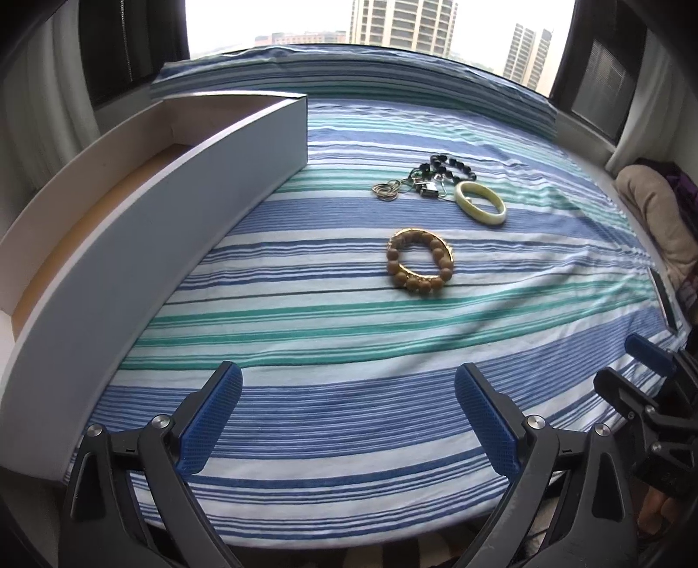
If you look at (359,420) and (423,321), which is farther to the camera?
(423,321)

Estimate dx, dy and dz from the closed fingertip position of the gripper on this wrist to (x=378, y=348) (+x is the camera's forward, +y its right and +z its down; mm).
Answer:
(69, 23, 10)

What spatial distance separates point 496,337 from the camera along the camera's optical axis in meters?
0.209

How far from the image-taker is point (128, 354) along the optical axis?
0.567ft

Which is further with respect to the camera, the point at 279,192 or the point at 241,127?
the point at 279,192

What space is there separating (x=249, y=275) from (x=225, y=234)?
63mm

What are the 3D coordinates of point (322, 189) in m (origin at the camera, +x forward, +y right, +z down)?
(0.304, -0.029, -0.118)

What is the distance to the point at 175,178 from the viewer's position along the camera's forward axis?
16.2 centimetres

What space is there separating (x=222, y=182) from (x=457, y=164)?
33.9 centimetres

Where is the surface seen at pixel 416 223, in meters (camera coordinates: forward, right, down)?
(0.280, 0.075, -0.070)

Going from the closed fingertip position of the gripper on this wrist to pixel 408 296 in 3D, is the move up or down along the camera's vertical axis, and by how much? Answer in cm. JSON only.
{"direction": "up", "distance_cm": 2.8}

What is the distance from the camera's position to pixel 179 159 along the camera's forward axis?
16.5 cm

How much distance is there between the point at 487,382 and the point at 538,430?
0.031 m

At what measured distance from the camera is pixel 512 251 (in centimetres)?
27.2

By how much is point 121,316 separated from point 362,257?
219 millimetres

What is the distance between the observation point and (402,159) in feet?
1.189

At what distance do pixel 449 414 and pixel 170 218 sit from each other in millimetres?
260

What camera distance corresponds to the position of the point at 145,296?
7.06 inches

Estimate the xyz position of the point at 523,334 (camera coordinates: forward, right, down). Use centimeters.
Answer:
(21.2, 16.5, 4.2)

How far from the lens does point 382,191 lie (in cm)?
30.9

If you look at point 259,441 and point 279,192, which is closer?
point 259,441

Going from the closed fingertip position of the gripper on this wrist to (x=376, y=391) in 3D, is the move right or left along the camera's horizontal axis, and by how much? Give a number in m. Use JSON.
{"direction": "right", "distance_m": 0.021}

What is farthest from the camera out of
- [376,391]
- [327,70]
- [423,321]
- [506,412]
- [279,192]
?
[327,70]

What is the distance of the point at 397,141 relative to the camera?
399mm

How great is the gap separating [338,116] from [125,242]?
0.455 m

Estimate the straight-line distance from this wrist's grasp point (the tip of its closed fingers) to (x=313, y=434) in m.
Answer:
0.072

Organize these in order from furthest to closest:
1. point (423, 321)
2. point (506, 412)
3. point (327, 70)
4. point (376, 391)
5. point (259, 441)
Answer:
point (327, 70) → point (423, 321) → point (376, 391) → point (259, 441) → point (506, 412)
